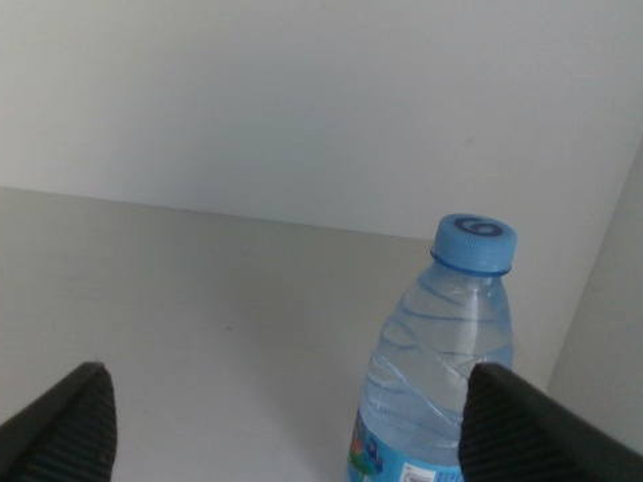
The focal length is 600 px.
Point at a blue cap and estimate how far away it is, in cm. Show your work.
Pixel: (477, 240)
Edges: (437, 233), (513, 254)
Span in the image = √((513 − 437)² + (254 − 233)²) = 79 px
True span ≈ 3.0 cm
Depth = focal length × true span / span in the image = 600 × 3.0 / 79 = 22.8 cm
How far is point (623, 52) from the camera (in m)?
0.560
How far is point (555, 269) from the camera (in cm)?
67.1
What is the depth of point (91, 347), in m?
0.412
